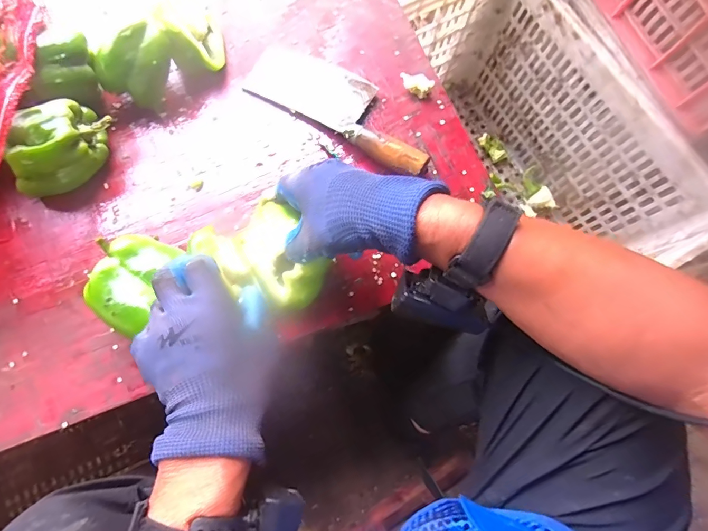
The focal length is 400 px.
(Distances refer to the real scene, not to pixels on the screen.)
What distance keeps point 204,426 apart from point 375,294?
23.2cm

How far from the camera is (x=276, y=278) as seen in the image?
396mm

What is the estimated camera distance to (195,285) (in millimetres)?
275

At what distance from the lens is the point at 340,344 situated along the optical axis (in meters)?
0.75

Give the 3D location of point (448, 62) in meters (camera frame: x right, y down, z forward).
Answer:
(0.186, -0.412, 0.830)

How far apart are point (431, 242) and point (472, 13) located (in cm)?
62.3

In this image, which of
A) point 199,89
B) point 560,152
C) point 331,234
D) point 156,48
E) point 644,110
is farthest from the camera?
point 560,152

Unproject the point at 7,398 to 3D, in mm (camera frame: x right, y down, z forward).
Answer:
(-356, 136, 370)

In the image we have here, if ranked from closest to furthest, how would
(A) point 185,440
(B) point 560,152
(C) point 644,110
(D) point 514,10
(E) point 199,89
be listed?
1. (A) point 185,440
2. (E) point 199,89
3. (C) point 644,110
4. (D) point 514,10
5. (B) point 560,152

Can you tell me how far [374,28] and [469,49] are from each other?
37.1cm

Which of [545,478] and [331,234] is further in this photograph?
[545,478]

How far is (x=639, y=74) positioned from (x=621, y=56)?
38 millimetres

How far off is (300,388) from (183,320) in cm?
52.5

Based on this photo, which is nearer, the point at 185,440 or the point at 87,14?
the point at 185,440

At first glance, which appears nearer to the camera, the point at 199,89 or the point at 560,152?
the point at 199,89

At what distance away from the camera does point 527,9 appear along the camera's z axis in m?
0.66

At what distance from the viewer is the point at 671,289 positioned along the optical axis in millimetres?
257

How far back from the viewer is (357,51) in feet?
1.67

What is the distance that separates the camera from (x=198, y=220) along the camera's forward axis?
0.44 meters

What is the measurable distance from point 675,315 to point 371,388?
22.00 inches

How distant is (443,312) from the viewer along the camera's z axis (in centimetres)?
31.1

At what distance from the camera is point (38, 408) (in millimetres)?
369

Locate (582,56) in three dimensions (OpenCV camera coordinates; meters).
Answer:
(0.334, -0.311, 0.630)
